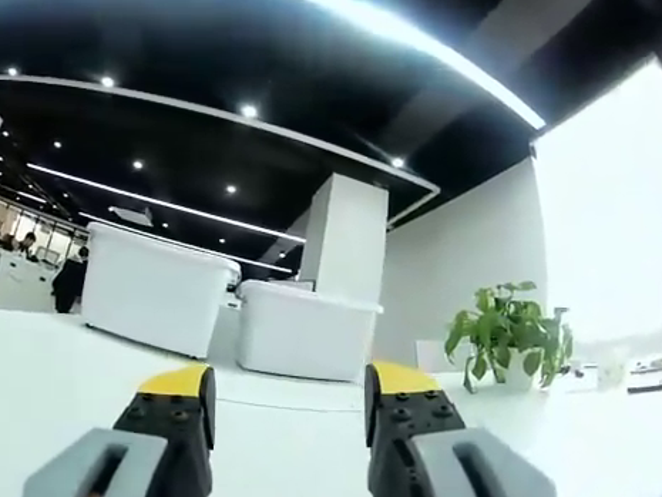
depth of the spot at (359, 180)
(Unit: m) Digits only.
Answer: 3.476
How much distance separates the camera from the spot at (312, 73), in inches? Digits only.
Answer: 86.7
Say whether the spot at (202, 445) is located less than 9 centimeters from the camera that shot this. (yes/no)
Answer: yes
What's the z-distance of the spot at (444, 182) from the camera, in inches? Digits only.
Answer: 131.8
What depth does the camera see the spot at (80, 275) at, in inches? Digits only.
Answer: 63.1
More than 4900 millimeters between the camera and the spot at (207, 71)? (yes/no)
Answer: no
